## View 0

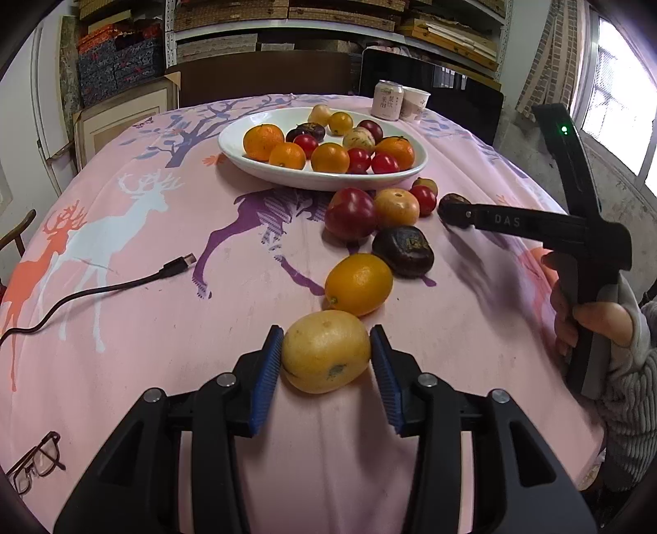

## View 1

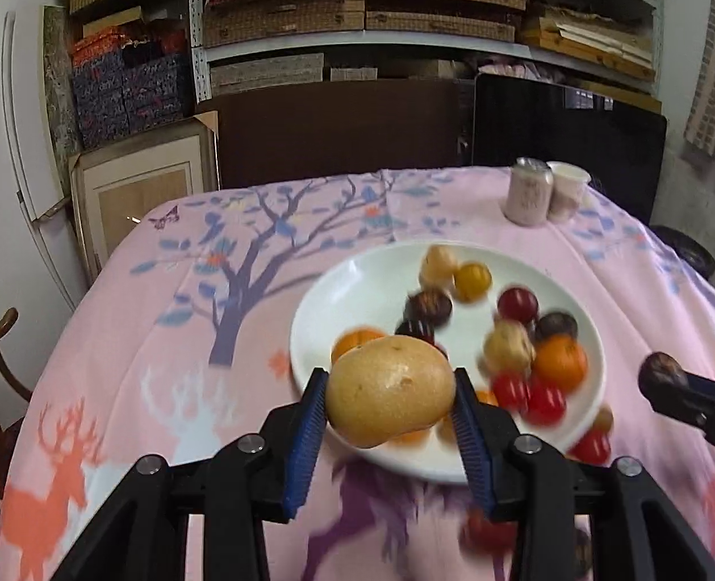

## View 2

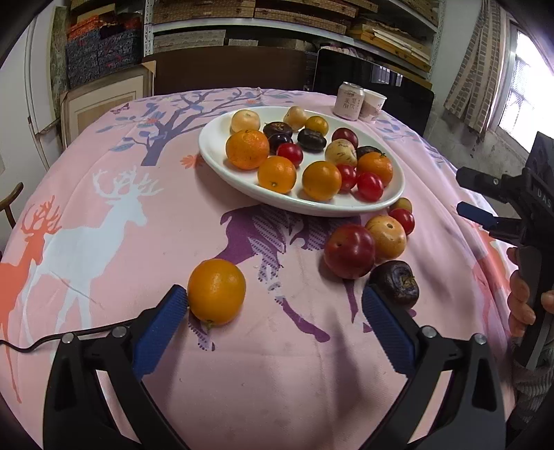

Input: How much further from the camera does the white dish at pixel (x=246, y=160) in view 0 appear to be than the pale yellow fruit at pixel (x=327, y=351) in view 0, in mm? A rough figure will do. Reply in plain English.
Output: The white dish at pixel (x=246, y=160) in view 0 sits deeper in the scene than the pale yellow fruit at pixel (x=327, y=351) in view 0, by 105 mm.
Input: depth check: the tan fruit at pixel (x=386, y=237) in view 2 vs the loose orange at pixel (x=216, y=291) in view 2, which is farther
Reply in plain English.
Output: Comparing the loose orange at pixel (x=216, y=291) in view 2 and the tan fruit at pixel (x=386, y=237) in view 2, the more distant object is the tan fruit.
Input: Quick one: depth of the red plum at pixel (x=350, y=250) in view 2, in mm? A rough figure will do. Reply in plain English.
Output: The red plum at pixel (x=350, y=250) in view 2 is at a depth of 142 mm.
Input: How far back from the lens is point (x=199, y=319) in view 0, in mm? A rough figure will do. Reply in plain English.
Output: The camera sees point (x=199, y=319) in view 0 at a depth of 142 mm.
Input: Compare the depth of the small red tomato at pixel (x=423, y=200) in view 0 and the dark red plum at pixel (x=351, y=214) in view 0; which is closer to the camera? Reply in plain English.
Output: Between the small red tomato at pixel (x=423, y=200) in view 0 and the dark red plum at pixel (x=351, y=214) in view 0, the one that comes first in depth is the dark red plum.
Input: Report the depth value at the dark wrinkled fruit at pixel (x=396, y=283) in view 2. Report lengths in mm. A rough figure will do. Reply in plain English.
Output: The dark wrinkled fruit at pixel (x=396, y=283) in view 2 lies at roughly 138 mm from the camera.
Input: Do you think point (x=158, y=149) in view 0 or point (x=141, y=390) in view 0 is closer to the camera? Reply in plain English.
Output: Of the two, point (x=158, y=149) in view 0 and point (x=141, y=390) in view 0, the one nearest the camera is point (x=141, y=390) in view 0.
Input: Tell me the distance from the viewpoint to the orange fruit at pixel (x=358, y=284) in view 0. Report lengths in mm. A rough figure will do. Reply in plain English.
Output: The orange fruit at pixel (x=358, y=284) in view 0 is at a depth of 140 mm.
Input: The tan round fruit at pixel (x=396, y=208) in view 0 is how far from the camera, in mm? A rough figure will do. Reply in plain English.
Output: The z-distance from the camera to the tan round fruit at pixel (x=396, y=208) in view 0 is 196 mm.
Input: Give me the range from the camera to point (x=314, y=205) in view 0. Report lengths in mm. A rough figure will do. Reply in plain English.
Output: The picture puts point (x=314, y=205) in view 0 at a depth of 230 mm.
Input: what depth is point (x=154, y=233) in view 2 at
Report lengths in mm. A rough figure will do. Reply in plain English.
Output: The depth at point (x=154, y=233) in view 2 is 165 mm.
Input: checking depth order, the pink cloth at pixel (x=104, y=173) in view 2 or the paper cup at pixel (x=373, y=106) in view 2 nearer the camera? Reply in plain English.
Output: Between the pink cloth at pixel (x=104, y=173) in view 2 and the paper cup at pixel (x=373, y=106) in view 2, the one more in the foreground is the pink cloth.
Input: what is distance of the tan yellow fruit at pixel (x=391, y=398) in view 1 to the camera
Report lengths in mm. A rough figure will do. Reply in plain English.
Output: The tan yellow fruit at pixel (x=391, y=398) in view 1 sits 98 mm from the camera.
